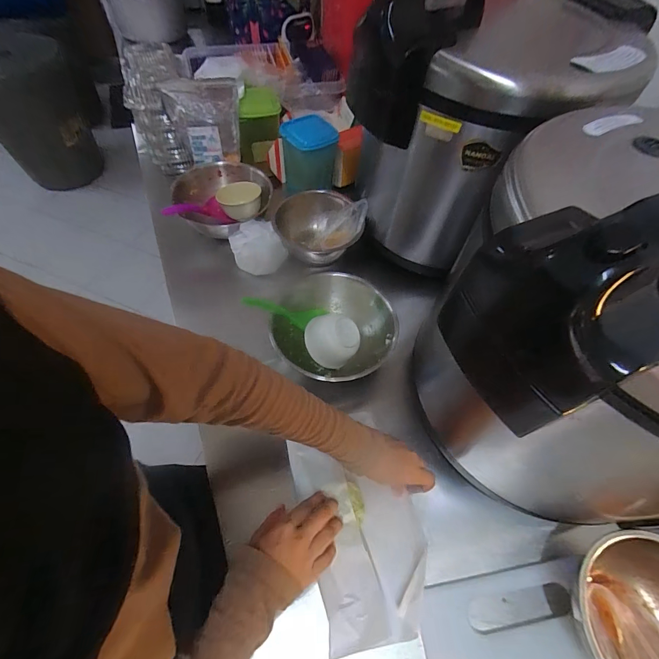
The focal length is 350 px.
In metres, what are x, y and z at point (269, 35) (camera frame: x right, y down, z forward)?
(-0.168, -0.818, 0.973)

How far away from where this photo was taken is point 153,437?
556 millimetres

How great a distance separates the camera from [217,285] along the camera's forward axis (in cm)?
82.1

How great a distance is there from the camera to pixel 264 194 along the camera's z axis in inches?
27.97

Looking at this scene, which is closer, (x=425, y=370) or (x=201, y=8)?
(x=425, y=370)

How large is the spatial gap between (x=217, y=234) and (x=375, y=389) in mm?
421

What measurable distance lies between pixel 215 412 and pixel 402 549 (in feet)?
0.977

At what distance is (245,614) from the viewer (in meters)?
0.321

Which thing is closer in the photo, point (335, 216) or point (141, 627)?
point (141, 627)

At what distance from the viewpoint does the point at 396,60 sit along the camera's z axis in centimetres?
39.5

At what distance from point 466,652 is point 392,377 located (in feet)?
1.187

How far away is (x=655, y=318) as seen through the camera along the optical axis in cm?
21.5

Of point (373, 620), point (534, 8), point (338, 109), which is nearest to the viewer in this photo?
point (373, 620)

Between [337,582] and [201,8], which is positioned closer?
[337,582]

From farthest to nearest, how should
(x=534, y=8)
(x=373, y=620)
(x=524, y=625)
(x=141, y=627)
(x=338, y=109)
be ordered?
(x=338, y=109), (x=534, y=8), (x=524, y=625), (x=373, y=620), (x=141, y=627)

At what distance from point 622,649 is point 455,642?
0.533 feet

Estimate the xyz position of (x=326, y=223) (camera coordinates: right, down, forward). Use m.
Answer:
(-0.006, -0.194, 0.640)

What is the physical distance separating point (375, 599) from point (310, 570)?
85mm

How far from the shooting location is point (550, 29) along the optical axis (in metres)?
0.528

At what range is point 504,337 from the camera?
0.933ft

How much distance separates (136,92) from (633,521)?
1.069 metres

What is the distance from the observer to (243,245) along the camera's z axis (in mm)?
663

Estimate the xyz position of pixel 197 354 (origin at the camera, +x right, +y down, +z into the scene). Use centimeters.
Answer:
(-12.4, 2.4, 32.9)
